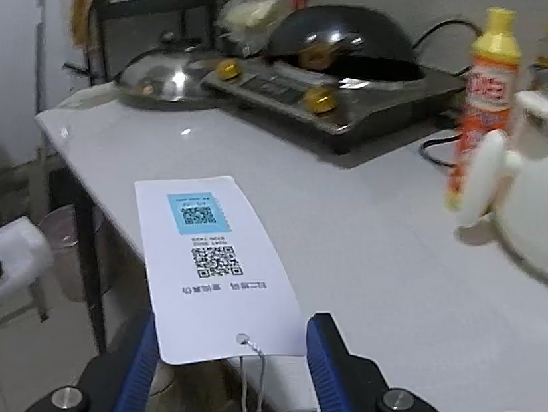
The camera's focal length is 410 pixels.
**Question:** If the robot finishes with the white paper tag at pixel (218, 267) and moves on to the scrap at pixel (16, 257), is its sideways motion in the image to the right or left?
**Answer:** Left

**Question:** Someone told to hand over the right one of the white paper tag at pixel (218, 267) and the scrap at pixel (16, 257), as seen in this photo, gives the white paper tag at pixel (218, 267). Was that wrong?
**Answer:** No

